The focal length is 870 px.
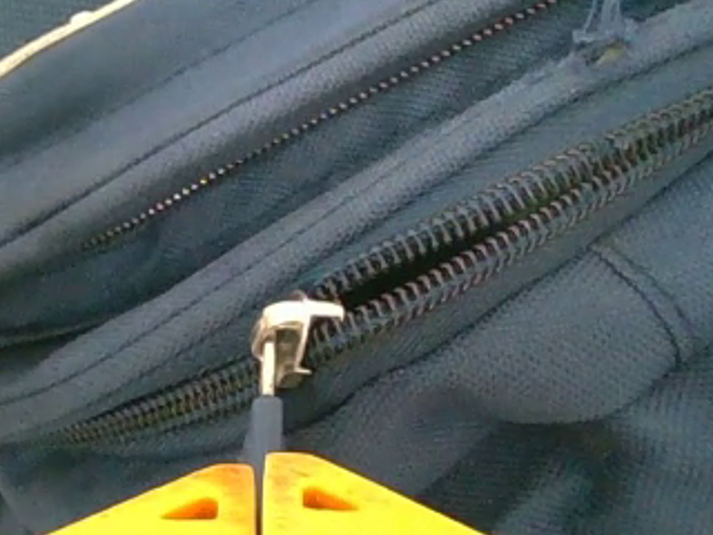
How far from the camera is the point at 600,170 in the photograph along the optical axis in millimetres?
115

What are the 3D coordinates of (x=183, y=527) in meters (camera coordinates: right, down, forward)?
(-0.015, 0.022, 0.076)

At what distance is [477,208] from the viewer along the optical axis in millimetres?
115

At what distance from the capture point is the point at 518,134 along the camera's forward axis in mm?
117

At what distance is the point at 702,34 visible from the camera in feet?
0.364

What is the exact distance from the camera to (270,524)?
0.078m

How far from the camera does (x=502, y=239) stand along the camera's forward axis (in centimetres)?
11.8

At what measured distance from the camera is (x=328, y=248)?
4.76 inches

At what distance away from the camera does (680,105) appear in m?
0.114

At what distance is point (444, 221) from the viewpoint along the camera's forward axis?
0.380ft
